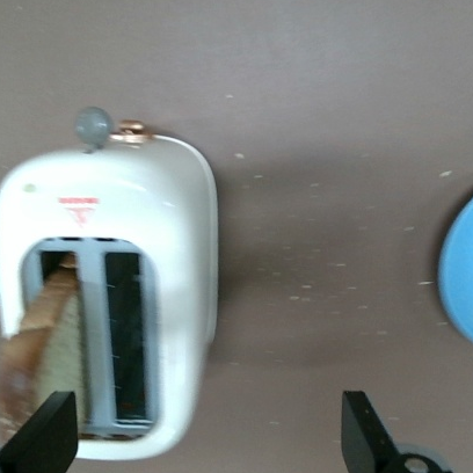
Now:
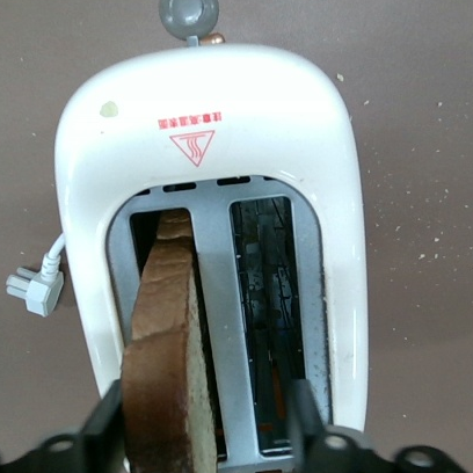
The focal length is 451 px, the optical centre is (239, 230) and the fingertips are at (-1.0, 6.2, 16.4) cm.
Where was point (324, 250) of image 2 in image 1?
[160, 291]
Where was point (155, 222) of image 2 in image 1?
[60, 256]
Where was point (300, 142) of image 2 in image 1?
[147, 222]
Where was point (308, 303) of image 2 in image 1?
[150, 323]
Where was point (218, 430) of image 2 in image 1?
[87, 402]
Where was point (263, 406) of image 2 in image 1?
[128, 391]
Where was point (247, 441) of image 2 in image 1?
[104, 411]
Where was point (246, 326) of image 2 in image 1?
[111, 333]
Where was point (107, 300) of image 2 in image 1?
[18, 303]
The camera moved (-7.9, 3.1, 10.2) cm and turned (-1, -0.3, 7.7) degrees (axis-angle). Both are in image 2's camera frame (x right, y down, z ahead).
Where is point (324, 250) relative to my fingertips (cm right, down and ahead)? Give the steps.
Same point in image 1: (160, 291)
Lens distortion: small
With the camera's turn undone = (160, 291) rotated by (1, 0.3, -7.7) degrees = (171, 293)
Shift in x = 171 − 324 = -153 px
Pixels from centre = 171 − 239 = -68 px
Depth = (focal length × move right − pixels from centre × move ahead) / shift = (451 × (-7.9) − (-68) × 10.2) / (-153) = (-3562.9 − (-693.6)) / (-153) = -2869.3 / (-153) = 18.8 cm
Right of the camera = (x − centre x) × depth / focal length = (324 − 239) × 18.8 / 451 = 3.5 cm
Down from the camera = (y − centre y) × depth / focal length = (250 − 230) × 18.8 / 451 = 0.8 cm
Offset = (right, down, depth) − fingertips = (3.5, 0.8, 18.8) − (-1.0, 6.2, 16.4) = (4.5, -5.4, 2.4) cm
If I closed now, would that point be between the fingertips? no
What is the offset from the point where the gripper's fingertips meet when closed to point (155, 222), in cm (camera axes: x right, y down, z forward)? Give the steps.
Same point in image 1: (60, 256)
Lens distortion: small
With the camera's turn undone = (60, 256) rotated by (1, 0.3, -7.7) degrees = (68, 272)
Shift in x = 68 − 155 = -87 px
Pixels from centre = 68 − 239 = -171 px
Depth = (focal length × move right − pixels from centre × move ahead) / shift = (451 × (-7.9) − (-171) × 10.2) / (-87) = (-3562.9 − (-1744.2)) / (-87) = -1818.7 / (-87) = 20.9 cm
Right of the camera = (x − centre x) × depth / focal length = (155 − 239) × 20.9 / 451 = -3.9 cm
Down from the camera = (y − centre y) × depth / focal length = (222 − 230) × 20.9 / 451 = -0.4 cm
Offset = (right, down, depth) − fingertips = (-3.9, -0.4, 20.9) − (-1.0, 6.2, 16.4) = (-2.9, -6.6, 4.5) cm
If I closed now, would that point be between the fingertips? no
